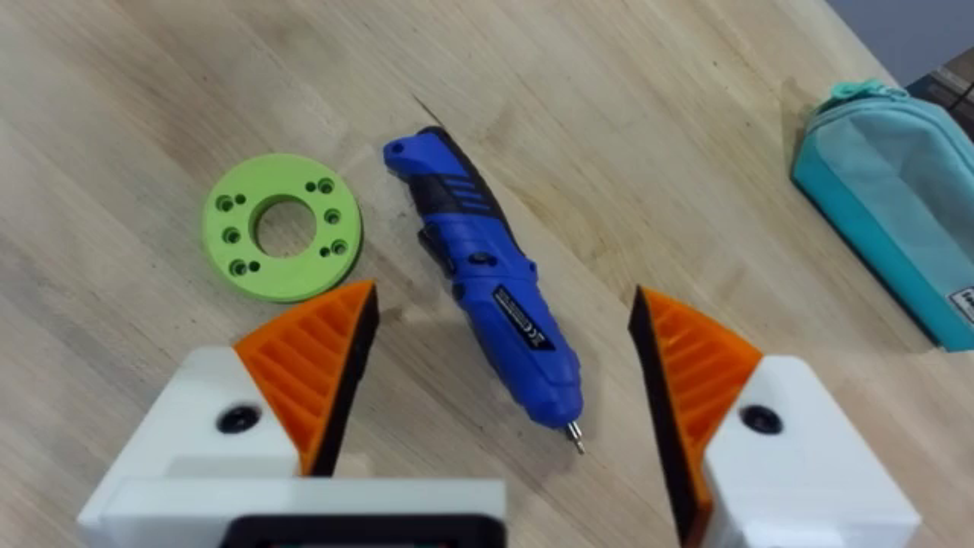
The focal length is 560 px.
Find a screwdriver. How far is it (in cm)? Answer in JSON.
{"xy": [487, 289], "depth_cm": 32.3}
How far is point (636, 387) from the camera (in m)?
0.384
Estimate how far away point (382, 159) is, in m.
0.356
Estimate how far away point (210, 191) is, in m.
0.331
